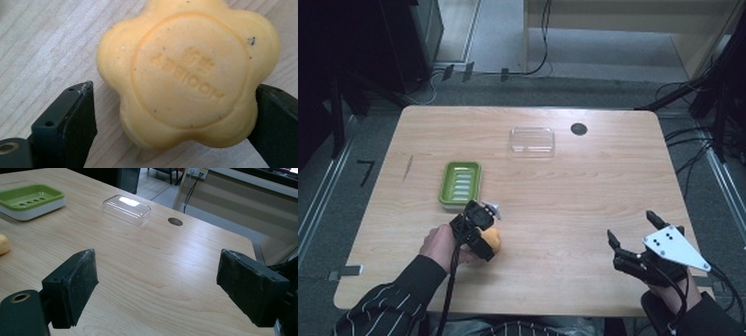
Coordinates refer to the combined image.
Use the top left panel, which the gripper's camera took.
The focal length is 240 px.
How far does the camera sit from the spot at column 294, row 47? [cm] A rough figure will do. 11 centimeters
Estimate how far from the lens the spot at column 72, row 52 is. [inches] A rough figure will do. 4 inches
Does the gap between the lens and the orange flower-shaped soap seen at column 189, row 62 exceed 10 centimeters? No
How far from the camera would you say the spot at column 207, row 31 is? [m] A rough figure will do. 0.07 meters
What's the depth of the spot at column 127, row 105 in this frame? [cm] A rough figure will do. 7 centimeters
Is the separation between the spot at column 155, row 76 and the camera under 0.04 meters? No
